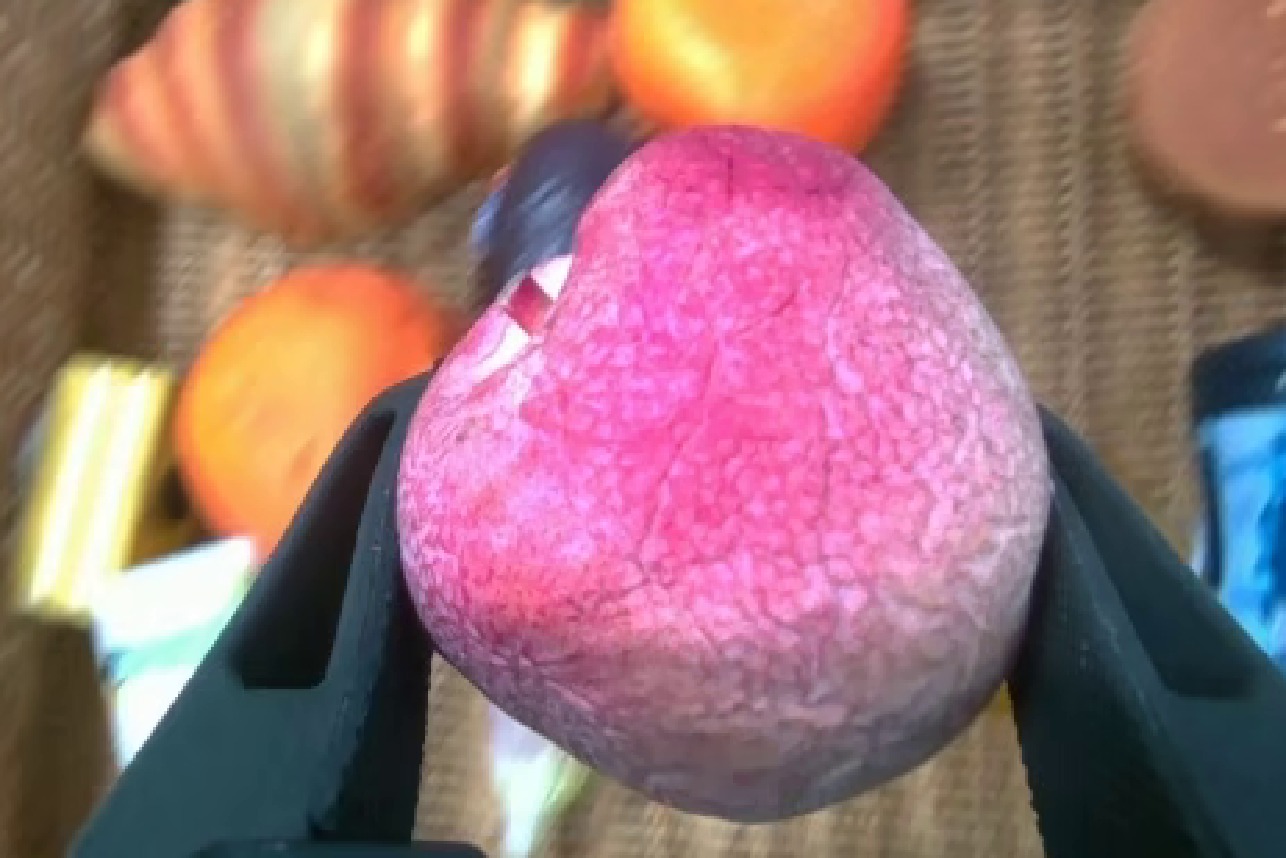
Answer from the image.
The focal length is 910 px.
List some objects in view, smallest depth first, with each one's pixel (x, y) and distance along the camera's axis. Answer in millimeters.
1. orange fruit: [268, 398]; 187 mm
2. white green packet: [154, 623]; 210 mm
3. yellow object: [95, 509]; 230 mm

